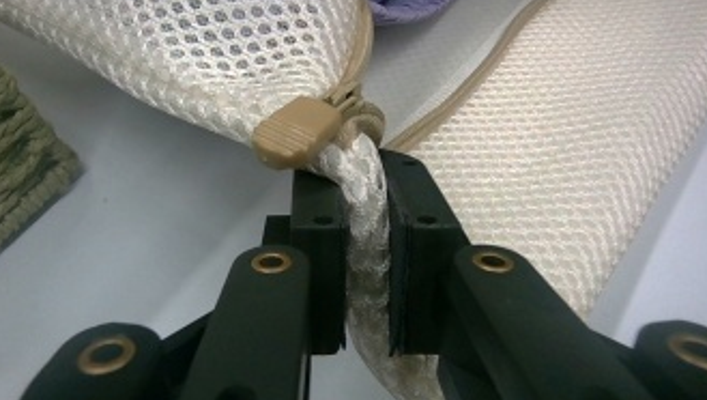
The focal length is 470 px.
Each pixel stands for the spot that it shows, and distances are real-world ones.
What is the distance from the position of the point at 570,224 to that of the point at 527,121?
1.83 inches

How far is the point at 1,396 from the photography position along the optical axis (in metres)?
0.12

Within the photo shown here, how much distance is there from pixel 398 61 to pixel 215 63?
10.4cm

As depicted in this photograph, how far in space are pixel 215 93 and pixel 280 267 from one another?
0.145 ft

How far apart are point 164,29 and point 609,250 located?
0.400ft

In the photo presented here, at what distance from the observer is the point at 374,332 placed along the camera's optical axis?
88 mm

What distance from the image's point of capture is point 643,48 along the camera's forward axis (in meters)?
0.18

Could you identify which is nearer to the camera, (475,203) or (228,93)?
(228,93)

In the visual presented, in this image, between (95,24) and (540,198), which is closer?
(95,24)

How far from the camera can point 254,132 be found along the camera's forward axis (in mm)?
85

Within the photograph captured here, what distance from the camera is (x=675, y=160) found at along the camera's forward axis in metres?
0.16

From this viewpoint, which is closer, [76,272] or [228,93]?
[228,93]

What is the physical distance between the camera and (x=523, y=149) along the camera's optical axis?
0.15 meters

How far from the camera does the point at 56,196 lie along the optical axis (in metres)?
0.15

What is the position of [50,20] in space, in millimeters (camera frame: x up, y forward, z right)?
(41, 103, -69)

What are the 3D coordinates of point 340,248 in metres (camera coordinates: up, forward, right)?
(-0.007, 0.072, -0.002)

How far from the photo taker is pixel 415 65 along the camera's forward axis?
0.18 m

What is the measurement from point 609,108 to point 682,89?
1.15 inches

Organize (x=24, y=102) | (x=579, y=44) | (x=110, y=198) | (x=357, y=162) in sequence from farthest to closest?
(x=579, y=44) > (x=110, y=198) > (x=24, y=102) > (x=357, y=162)

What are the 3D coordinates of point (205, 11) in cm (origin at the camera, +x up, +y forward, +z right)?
(4.0, 9.8, -3.1)

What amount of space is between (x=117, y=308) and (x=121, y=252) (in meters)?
0.02

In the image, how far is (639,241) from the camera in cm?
15.2

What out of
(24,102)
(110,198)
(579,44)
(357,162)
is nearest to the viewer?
(357,162)
